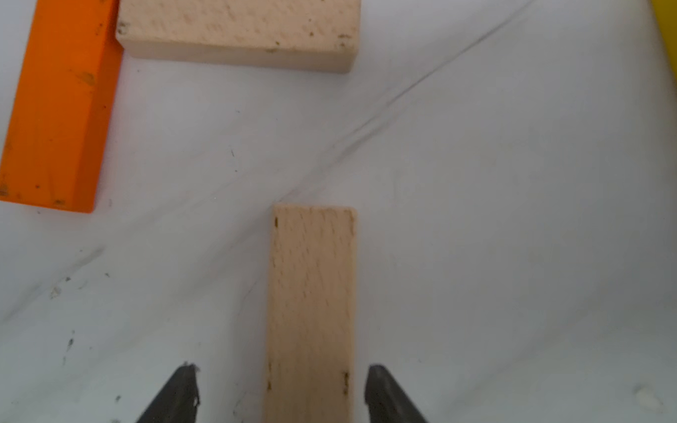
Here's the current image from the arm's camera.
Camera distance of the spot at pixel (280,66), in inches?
4.9 inches
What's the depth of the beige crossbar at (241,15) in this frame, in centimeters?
11.2 centimeters
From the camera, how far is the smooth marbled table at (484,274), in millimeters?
132 millimeters
